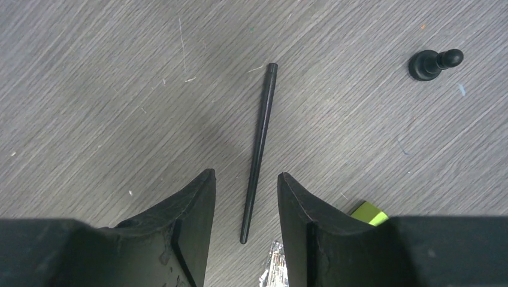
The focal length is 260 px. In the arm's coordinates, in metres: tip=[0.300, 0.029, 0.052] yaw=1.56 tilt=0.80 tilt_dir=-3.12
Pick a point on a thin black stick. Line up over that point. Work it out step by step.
Thin black stick: at (269, 86)
Where the gripper would land: (248, 166)
Offset right in the picture: about 0.015 m
Offset up in the picture: about 0.057 m
Picture right, in the arm's axes = (cos(yaw), sin(yaw)) = (cos(1.56), sin(1.56)) = (0.011, 1.000)
Picture up, in the arm's axes = (-sin(yaw), cos(yaw)) = (-1.000, 0.011)
Move = offset right * picture right + offset up * picture up = 0.015 * (0.011, 1.000) + 0.057 * (-1.000, 0.011) = (-0.057, 0.016) m
Goal = tip + move = (0.300, 0.029) + (-0.057, 0.016) = (0.243, 0.045) m
Distance to move = sqrt((-0.057)^2 + 0.016^2) = 0.059 m
Lined up to begin with (within 0.02 m)? 0.059 >= 0.02, so no
